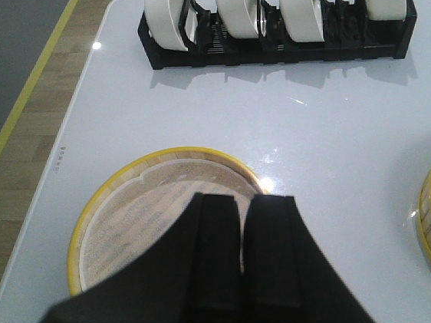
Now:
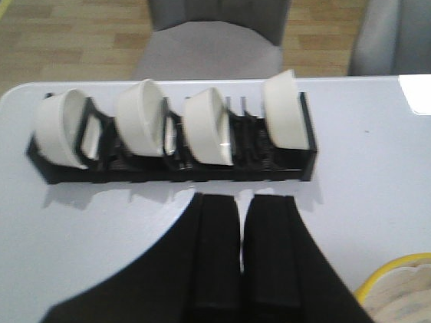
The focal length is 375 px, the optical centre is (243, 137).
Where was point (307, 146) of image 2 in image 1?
[404, 13]
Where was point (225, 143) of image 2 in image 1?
[317, 19]
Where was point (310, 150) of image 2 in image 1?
[407, 18]
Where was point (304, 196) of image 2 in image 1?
[397, 73]
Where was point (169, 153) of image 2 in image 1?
[263, 34]
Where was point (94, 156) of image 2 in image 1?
[194, 41]
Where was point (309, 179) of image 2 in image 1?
[403, 56]
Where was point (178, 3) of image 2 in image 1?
out of view
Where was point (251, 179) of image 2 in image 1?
[342, 59]
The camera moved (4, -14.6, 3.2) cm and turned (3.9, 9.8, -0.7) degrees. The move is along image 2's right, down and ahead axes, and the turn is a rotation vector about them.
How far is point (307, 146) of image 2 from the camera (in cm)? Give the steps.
Same point in image 1: (404, 13)
Lens distortion: small
Without the rotation = (404, 13) rotated by (-3.9, -9.8, 0.7) degrees = (332, 48)
Disparity in y = 48 - 146 = -98 px
Pixels from centre = 48 - 137 = -89 px
Depth = (focal length * move down - pixels from centre * move ahead) / disparity = (375 * (-14.6) - (-89) * 3.2) / (-98) = (-5475 - (-284.8)) / (-98) = -5190.2 / (-98) = 53.0 cm
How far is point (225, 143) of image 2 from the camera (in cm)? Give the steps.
Same point in image 1: (317, 19)
Lens distortion: small
Without the rotation = (317, 19) rotated by (-3.9, -9.8, 0.7) degrees = (252, 49)
Disparity in y = 49 - 143 = -94 px
Pixels from centre = 49 - 137 = -88 px
Depth = (focal length * move down - pixels from centre * move ahead) / disparity = (375 * (-14.6) - (-88) * 3.2) / (-94) = (-5475 - (-281.6)) / (-94) = -5193.4 / (-94) = 55.2 cm
